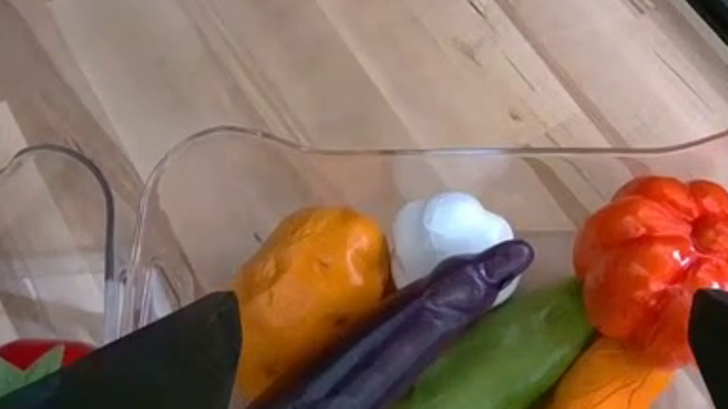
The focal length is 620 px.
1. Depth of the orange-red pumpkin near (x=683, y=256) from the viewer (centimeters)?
Close to 21.6 centimeters.
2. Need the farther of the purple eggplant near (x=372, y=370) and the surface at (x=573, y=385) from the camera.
The more distant is the surface at (x=573, y=385).
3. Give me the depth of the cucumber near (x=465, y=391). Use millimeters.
Estimated at 253 millimeters.
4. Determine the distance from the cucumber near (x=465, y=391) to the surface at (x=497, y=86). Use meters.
My estimate is 0.173 meters.
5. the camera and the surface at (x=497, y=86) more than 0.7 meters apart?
No
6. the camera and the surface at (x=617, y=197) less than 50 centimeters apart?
Yes
